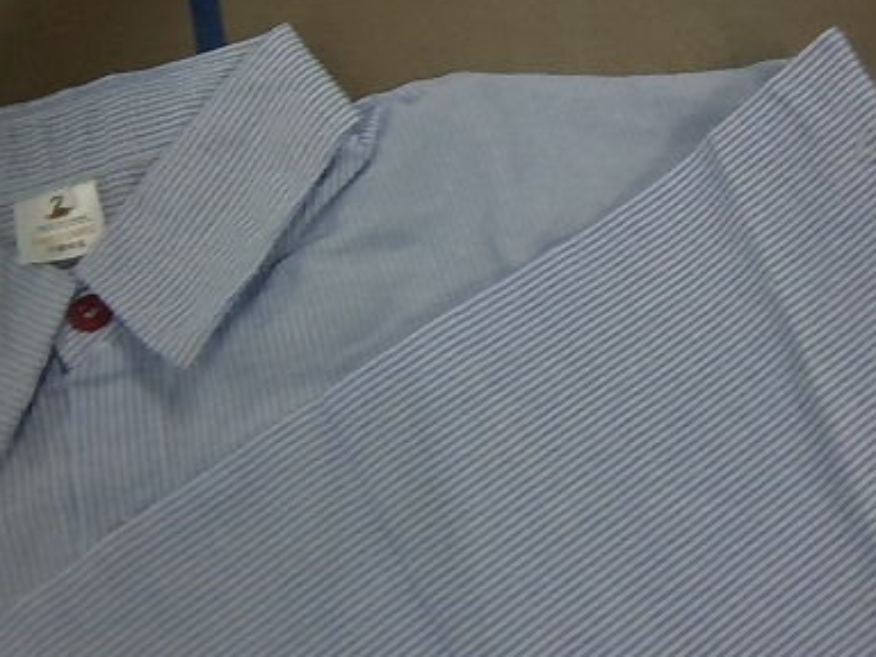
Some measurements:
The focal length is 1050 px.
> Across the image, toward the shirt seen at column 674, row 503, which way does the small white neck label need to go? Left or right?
Right
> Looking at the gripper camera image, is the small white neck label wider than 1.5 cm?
Yes
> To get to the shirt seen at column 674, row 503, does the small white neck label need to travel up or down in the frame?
Down
